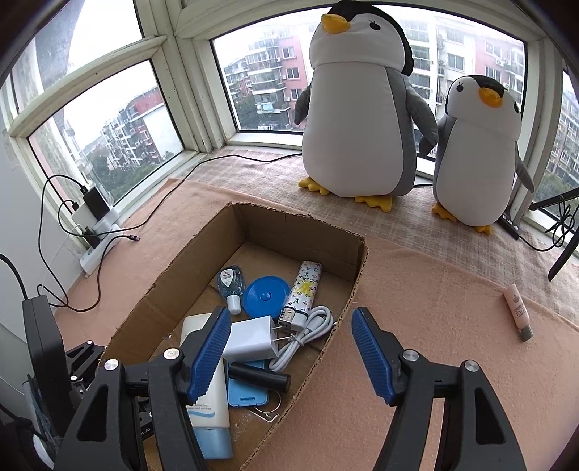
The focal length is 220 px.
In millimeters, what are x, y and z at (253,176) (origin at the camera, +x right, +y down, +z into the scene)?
(-71, -140, 402)

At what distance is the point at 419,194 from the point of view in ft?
0.998

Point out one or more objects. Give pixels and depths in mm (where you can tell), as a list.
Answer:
- flat blue case (248, 396): 159 mm
- black tripod leg (564, 256)
- black cylinder (259, 376): 158 mm
- small pink tube (516, 312)

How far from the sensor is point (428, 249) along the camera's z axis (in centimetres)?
23.8

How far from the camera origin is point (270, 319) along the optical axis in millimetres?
186

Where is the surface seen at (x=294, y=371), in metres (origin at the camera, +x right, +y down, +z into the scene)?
(0.003, 0.108, 0.179)

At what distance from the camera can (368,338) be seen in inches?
3.49

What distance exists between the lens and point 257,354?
16.9 cm

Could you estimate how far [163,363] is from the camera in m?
0.065

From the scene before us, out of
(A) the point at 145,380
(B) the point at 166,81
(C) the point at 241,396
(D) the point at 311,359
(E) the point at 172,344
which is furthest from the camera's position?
(B) the point at 166,81

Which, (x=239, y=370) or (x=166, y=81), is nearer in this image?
(x=239, y=370)

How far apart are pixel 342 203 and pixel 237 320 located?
21.3 cm

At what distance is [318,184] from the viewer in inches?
13.10

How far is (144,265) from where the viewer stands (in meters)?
0.299

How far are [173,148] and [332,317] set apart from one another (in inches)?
22.59

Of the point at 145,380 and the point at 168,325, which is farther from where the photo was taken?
the point at 168,325

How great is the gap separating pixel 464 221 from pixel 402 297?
0.517ft

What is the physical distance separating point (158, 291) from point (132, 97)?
49.9 centimetres
